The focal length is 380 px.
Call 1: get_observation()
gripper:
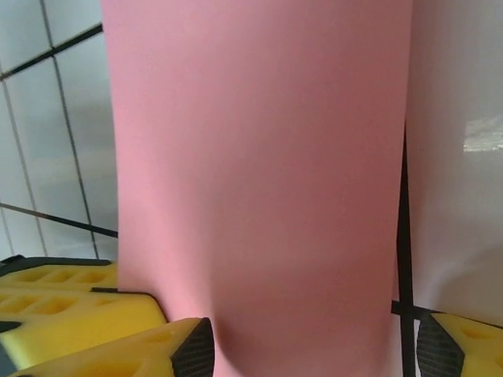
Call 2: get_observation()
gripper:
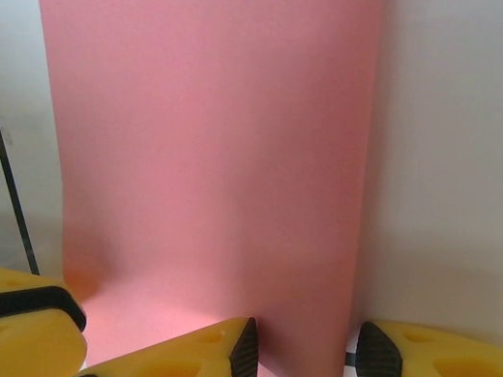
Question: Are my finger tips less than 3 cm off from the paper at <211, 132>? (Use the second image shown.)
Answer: no

